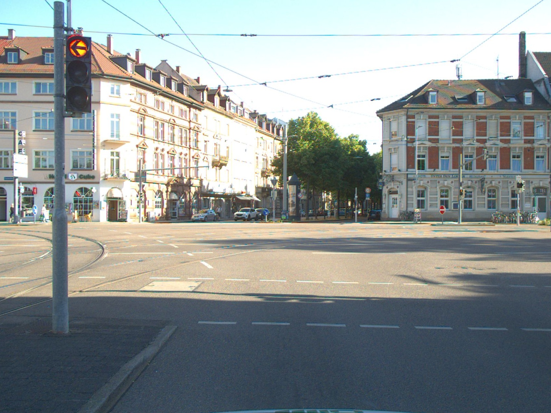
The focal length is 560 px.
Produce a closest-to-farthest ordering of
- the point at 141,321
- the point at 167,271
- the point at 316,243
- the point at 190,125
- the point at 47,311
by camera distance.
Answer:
the point at 141,321, the point at 47,311, the point at 167,271, the point at 316,243, the point at 190,125

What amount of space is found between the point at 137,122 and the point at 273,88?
4377cm

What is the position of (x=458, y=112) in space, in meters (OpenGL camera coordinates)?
(19.16, 9.39, -57.53)

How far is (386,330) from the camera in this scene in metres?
6.83

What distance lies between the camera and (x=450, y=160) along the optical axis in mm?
57510

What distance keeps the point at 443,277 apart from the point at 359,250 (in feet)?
21.6

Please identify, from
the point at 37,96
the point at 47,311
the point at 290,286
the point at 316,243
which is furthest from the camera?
the point at 37,96

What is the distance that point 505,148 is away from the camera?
5747cm

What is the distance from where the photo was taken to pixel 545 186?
57.6 metres

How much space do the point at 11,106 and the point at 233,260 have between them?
170 feet

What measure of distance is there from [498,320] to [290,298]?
308 cm

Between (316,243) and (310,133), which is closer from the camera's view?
(316,243)

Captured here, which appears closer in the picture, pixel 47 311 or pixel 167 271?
pixel 47 311

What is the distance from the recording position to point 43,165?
57.9 meters

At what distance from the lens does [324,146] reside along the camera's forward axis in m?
68.8

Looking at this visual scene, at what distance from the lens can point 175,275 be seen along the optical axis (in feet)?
36.4

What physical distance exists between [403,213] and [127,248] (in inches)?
1688

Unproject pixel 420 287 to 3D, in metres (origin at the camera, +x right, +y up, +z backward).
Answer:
(2.65, -1.42, -10.07)

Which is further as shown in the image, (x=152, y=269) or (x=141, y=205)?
(x=141, y=205)

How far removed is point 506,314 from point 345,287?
3021 mm

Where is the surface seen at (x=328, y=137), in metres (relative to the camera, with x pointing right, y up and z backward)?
(6.63, 8.26, -69.49)

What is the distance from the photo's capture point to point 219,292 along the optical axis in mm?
9182

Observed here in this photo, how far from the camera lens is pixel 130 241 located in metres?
21.6
